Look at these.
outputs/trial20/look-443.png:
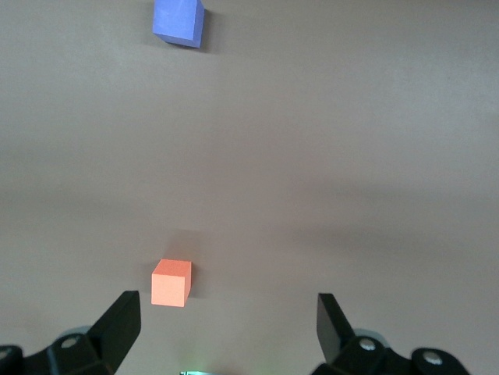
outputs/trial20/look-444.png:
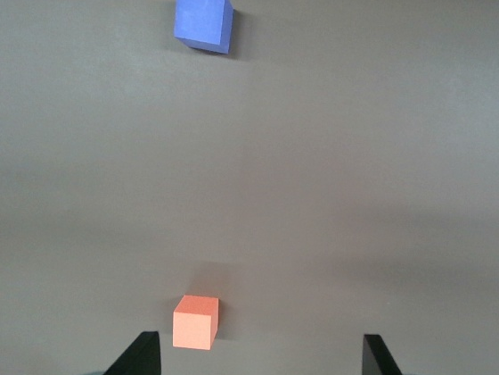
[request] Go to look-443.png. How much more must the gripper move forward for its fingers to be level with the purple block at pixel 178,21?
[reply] 30.2cm
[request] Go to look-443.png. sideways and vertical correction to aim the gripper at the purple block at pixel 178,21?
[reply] Left: 9.2cm / up: 26.7cm
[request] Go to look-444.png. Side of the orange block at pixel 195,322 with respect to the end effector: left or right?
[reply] Left
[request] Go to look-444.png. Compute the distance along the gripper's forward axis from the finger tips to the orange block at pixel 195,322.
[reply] 36.8cm
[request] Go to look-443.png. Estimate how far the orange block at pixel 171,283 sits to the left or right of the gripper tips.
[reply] Left: 13.0cm
